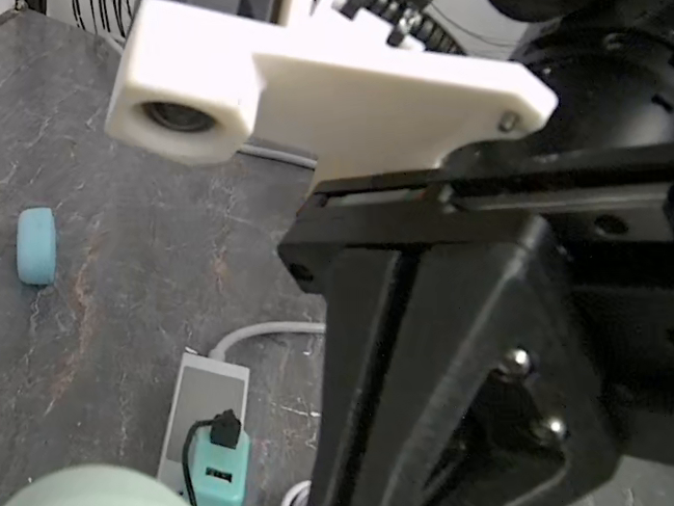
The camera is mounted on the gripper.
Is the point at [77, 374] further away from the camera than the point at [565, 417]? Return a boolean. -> True
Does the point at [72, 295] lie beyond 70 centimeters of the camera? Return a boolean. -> False
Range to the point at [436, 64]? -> 15.9 centimeters.
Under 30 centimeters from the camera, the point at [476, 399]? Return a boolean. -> True
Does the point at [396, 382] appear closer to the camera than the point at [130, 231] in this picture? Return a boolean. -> True
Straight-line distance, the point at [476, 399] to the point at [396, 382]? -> 2.2 centimeters.
